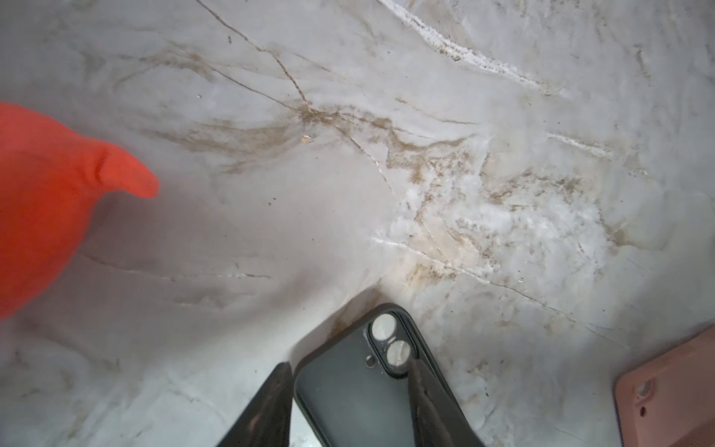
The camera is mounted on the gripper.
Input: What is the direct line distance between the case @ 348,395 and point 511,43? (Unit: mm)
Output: 255 mm.
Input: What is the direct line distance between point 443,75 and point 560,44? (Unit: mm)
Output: 114 mm.
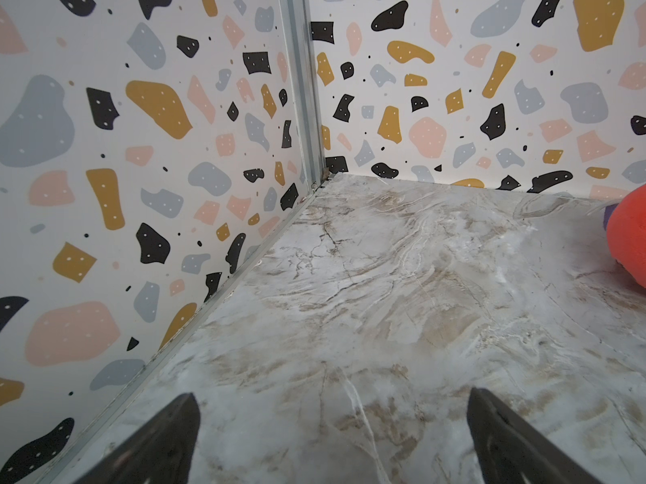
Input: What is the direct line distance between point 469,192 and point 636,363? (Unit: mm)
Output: 260 mm.
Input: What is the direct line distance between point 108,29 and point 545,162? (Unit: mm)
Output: 523 mm.
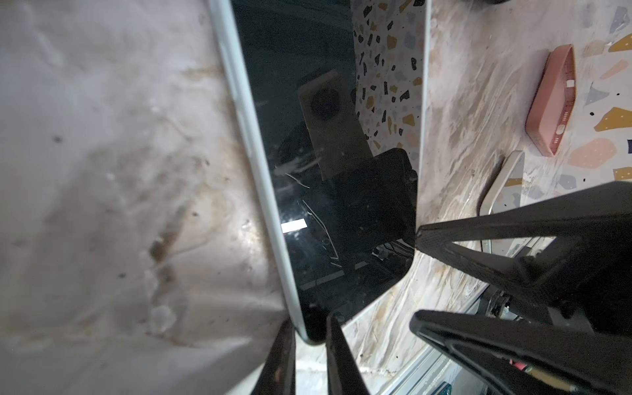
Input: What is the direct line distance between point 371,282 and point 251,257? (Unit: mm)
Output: 60 mm.
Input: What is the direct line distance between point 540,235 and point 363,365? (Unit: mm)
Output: 118 mm.
